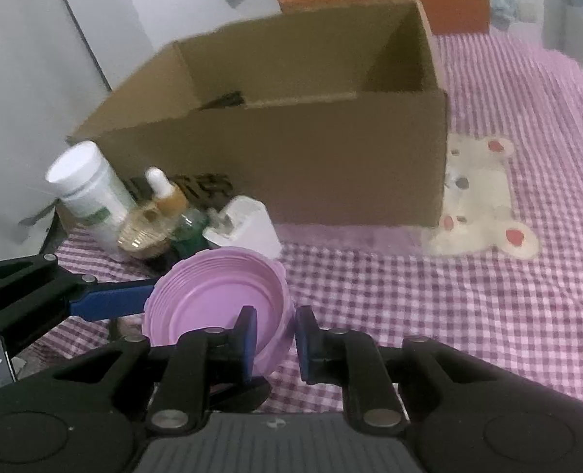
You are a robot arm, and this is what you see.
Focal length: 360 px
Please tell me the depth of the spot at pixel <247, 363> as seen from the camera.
9.4 centimeters

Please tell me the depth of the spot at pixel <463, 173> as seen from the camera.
28.0 centimeters

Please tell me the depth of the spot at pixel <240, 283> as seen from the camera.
17.1 centimeters

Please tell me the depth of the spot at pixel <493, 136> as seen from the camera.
30.0 centimeters

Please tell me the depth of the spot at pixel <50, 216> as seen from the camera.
107.2 centimeters

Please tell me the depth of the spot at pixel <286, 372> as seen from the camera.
21.1 centimeters

